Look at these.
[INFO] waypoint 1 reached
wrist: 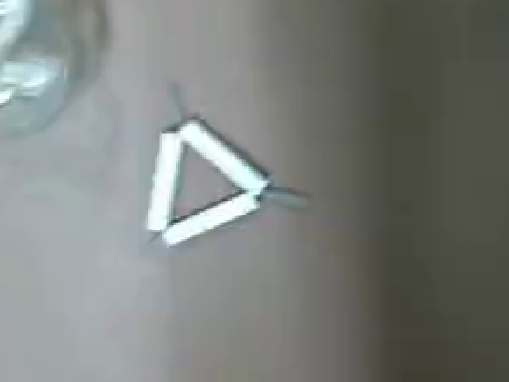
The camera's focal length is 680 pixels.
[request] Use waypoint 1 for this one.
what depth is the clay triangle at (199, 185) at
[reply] 0.376 m
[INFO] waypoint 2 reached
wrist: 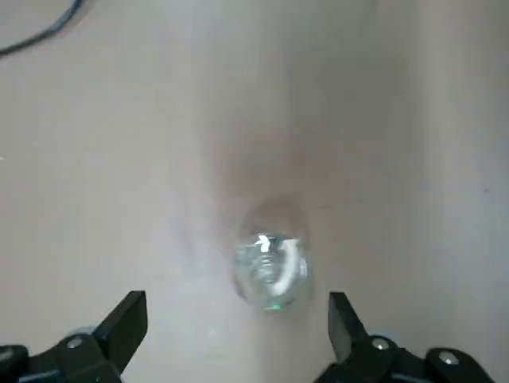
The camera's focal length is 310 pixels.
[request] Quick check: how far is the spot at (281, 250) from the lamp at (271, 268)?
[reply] 0.023 m
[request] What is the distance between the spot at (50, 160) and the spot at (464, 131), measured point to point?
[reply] 0.455 m
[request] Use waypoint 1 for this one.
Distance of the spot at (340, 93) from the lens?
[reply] 0.363 m
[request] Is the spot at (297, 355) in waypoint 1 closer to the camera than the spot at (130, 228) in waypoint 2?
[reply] no
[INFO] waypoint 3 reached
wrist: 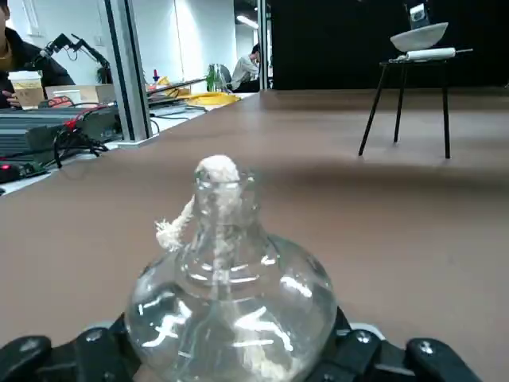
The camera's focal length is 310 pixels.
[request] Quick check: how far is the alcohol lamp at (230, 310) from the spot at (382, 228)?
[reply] 0.177 m
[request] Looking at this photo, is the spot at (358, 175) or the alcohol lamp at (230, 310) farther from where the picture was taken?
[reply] the spot at (358, 175)
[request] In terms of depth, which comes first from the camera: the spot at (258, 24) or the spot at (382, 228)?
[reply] the spot at (382, 228)
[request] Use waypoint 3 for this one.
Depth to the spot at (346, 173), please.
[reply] 0.382 m
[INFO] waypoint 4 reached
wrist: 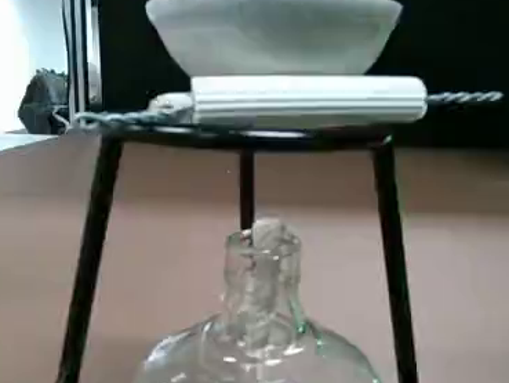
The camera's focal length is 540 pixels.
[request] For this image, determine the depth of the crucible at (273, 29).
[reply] 0.122 m
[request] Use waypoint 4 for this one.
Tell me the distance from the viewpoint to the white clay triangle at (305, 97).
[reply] 0.123 m
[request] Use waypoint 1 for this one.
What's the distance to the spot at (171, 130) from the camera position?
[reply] 0.367 m
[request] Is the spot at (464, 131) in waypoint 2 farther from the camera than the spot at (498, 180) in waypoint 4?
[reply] no
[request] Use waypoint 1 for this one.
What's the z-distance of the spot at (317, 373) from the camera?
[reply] 0.413 m
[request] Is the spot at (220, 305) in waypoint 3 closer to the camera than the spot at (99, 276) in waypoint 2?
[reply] yes
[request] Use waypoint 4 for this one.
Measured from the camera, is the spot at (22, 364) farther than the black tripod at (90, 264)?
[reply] yes
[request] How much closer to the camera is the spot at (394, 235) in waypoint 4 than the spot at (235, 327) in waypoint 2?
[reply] 0.217 m
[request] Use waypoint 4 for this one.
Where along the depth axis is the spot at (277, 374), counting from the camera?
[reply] 0.147 m
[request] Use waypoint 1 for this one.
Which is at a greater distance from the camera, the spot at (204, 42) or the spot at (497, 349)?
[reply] the spot at (497, 349)
